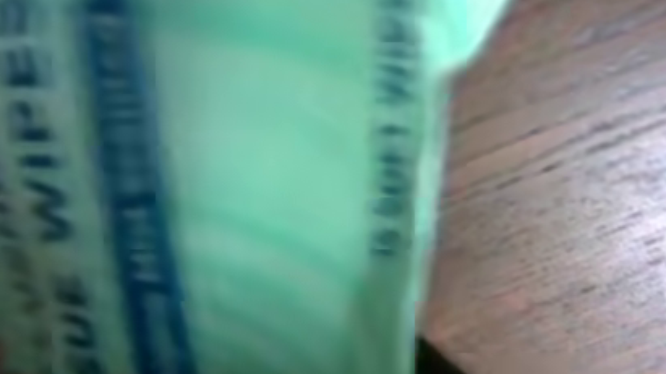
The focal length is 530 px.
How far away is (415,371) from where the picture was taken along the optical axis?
0.271 ft

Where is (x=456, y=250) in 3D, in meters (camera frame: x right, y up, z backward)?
(0.021, -0.011, -0.096)

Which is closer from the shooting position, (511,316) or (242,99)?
(242,99)

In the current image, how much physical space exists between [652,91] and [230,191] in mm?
70

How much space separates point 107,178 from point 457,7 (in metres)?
0.05

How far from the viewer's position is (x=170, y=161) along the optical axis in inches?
2.76

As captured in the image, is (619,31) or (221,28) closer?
(221,28)

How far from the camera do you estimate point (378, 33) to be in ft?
0.23

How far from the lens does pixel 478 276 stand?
0.325 feet

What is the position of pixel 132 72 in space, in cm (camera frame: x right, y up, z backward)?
(-2.6, 1.5, -6.5)

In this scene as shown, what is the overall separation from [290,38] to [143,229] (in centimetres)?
3.3

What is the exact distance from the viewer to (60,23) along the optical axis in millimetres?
62

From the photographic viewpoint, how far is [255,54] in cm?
6.7

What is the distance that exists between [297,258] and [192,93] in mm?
28

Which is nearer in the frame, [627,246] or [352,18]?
[352,18]

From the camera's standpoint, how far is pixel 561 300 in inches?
4.07

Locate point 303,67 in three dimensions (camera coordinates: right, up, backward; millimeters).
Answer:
(-4, 16, -70)

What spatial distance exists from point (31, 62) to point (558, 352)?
0.10m

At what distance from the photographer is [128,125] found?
0.07 meters

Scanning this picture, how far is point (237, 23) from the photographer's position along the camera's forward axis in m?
0.07
